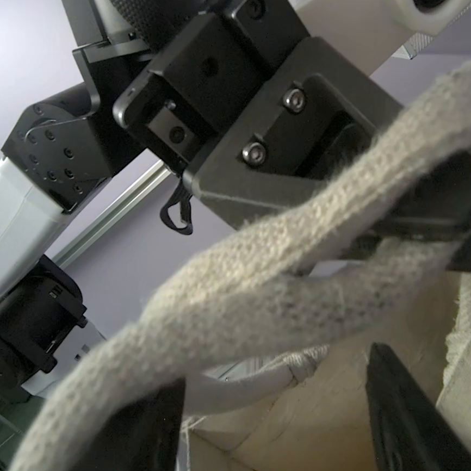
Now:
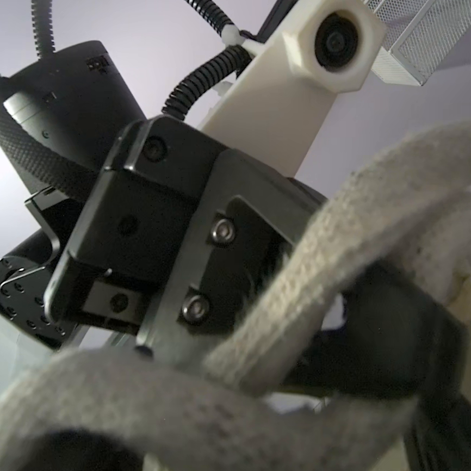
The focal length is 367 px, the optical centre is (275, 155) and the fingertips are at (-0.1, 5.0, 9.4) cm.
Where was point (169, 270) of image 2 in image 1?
[232, 121]
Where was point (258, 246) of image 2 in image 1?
[321, 122]
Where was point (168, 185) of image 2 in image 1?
[256, 45]
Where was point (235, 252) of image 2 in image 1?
[299, 120]
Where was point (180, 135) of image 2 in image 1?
[279, 5]
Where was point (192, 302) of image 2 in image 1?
[253, 147]
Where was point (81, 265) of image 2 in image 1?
[160, 85]
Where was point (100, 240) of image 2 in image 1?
[186, 67]
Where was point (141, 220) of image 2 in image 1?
[220, 68]
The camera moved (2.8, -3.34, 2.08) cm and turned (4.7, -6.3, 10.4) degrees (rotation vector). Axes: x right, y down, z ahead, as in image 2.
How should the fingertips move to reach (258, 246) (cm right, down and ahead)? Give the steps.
Same point in image 1: (321, 122)
Lens distortion: small, but non-square pixels can throw off triangulation
Estimated depth: about 11.3 cm
Right of the camera: about -0.5 cm
Down from the camera: about 2.6 cm
Offset = (right, down, depth) - fingertips = (-0.5, 2.6, 11.3) - (-0.1, 5.0, 9.4) = (-0.4, -2.4, 1.9) cm
Is that point where the fingertips would close? no
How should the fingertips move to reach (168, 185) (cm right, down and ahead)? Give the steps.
Same point in image 1: (256, 45)
Lens distortion: small, but non-square pixels can throw off triangulation
Estimated depth: about 11.5 cm
Right of the camera = (x - centre x) * depth / focal length = (168 - 275) * 11.5 / 367 = -3.4 cm
Down from the camera = (y - centre y) * depth / focal length = (185 - 155) * 11.5 / 367 = 0.9 cm
Offset = (right, down, depth) - fingertips = (-3.4, 0.9, 11.5) - (-0.1, 5.0, 9.4) = (-3.3, -4.1, 2.1) cm
Is that point where the fingertips would close? no
